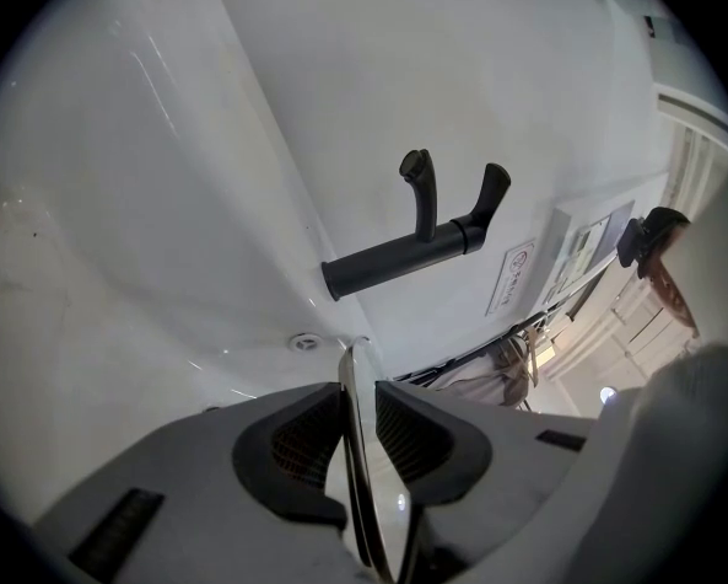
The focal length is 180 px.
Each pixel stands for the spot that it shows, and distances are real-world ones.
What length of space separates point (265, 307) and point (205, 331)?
0.055 meters

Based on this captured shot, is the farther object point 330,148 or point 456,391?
point 456,391

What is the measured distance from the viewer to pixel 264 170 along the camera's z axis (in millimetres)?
107

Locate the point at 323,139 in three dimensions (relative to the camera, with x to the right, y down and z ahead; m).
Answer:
(-0.043, -0.165, 0.165)

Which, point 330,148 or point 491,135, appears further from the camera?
point 491,135

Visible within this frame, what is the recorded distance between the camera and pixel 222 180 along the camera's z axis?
0.069 meters

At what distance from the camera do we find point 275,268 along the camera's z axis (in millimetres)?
113

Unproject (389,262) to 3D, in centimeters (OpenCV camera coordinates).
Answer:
(2.7, -3.0, 18.9)

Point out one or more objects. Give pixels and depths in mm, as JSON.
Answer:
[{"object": "faucet", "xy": [418, 250], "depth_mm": 187}]

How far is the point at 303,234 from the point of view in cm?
16.3

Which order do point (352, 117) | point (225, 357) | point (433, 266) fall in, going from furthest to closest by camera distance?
point (433, 266)
point (352, 117)
point (225, 357)

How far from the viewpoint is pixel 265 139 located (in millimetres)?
115

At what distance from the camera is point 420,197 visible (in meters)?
0.154

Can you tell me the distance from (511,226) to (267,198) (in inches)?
17.80

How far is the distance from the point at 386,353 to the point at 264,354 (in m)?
0.392

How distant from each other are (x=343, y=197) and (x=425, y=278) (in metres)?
0.225

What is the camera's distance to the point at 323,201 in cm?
20.4

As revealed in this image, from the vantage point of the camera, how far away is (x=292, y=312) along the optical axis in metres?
0.137
